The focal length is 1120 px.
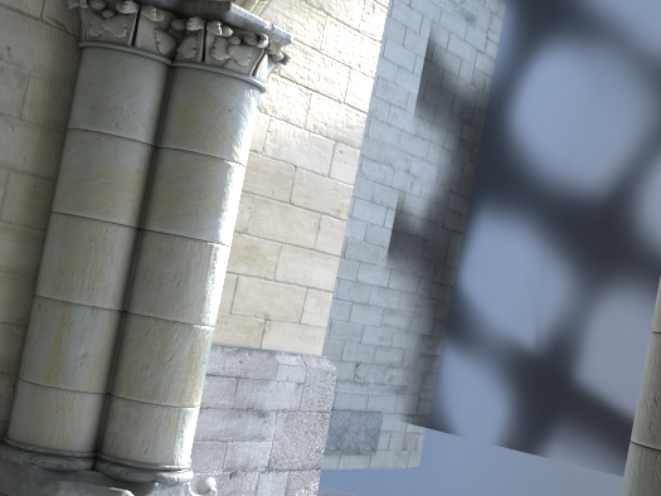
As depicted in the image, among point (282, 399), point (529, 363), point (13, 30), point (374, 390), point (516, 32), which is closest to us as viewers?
point (13, 30)

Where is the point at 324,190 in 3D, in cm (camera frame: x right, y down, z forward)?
(-2, -21, 409)

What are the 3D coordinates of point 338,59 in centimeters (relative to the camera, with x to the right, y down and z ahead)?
(3, -67, 407)

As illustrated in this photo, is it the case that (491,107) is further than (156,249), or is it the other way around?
(491,107)

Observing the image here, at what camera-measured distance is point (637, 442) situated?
7.24ft

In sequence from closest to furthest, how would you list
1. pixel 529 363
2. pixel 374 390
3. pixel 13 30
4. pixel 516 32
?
pixel 13 30 → pixel 529 363 → pixel 516 32 → pixel 374 390

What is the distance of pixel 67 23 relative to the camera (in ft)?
10.4

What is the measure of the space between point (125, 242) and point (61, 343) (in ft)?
1.04

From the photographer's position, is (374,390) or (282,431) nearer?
(282,431)

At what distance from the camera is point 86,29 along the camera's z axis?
10.3 feet

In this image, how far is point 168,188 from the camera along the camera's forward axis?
3111 millimetres

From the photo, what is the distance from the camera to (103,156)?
121 inches

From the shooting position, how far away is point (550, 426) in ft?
13.7

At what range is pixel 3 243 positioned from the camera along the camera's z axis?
3.09 meters

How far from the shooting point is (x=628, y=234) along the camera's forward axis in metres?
4.10

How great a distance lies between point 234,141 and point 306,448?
4.71ft

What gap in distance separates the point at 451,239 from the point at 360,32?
0.95m

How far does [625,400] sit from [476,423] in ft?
17.2

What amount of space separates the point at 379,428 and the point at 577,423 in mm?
3856

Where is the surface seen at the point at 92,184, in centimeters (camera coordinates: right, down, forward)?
(-63, -17, 307)

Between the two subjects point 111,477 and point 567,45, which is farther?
point 567,45

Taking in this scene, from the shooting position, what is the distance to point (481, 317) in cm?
443

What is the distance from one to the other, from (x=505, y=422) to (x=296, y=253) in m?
1.08
